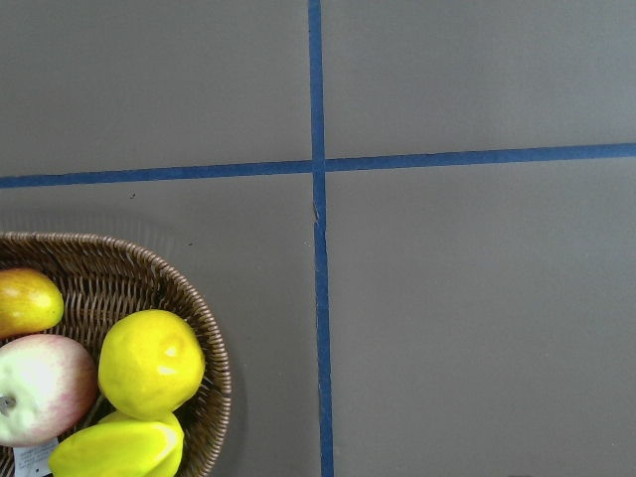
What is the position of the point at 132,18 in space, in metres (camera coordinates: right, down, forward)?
(-0.159, -0.186, 0.390)

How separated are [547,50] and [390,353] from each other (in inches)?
10.43

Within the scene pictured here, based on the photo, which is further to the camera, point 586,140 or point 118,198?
point 118,198

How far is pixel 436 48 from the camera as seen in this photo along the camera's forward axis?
36.1 centimetres

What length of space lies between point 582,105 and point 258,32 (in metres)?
0.26

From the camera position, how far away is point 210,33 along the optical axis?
1.254 feet

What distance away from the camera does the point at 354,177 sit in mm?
369

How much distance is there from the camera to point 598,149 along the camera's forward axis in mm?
349

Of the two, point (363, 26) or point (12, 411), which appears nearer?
point (12, 411)

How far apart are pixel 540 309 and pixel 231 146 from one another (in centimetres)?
27.8

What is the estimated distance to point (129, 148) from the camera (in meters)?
0.39

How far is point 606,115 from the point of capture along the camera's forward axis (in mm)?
347

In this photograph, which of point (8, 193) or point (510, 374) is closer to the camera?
point (510, 374)

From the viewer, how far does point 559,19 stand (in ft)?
1.15

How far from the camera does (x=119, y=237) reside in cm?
39.1

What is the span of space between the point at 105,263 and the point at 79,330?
0.07m

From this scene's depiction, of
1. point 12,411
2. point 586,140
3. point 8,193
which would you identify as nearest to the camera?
point 12,411

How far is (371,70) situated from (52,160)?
28.3cm

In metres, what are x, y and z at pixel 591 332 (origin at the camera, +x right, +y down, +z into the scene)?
(0.209, 0.073, 0.351)

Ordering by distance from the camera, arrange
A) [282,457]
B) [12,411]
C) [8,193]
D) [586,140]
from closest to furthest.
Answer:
[12,411], [586,140], [282,457], [8,193]

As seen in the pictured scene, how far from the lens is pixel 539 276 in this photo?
355mm

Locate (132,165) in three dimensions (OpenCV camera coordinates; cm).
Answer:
(-15.8, -6.1, 39.0)

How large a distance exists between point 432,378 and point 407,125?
201 mm
